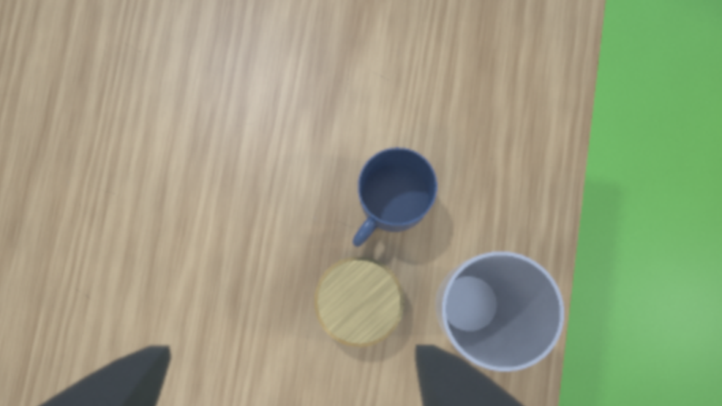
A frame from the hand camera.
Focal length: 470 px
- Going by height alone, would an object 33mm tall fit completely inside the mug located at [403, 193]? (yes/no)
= Yes.
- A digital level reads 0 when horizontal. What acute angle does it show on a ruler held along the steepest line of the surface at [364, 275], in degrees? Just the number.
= 0
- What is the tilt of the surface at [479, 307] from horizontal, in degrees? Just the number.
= 0
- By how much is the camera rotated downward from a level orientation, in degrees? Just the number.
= 80
